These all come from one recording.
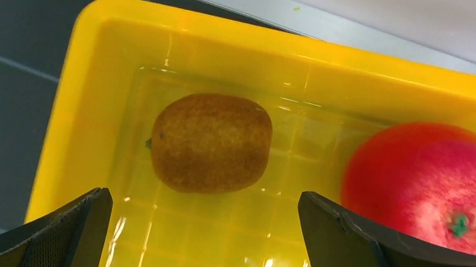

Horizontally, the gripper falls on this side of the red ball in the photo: left
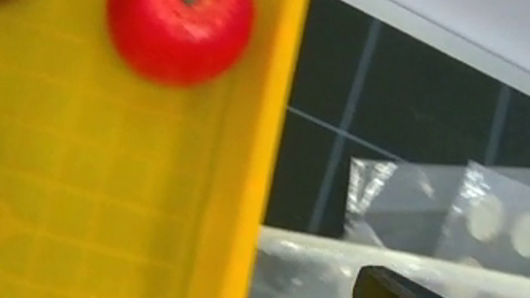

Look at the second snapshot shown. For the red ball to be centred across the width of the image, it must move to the right.
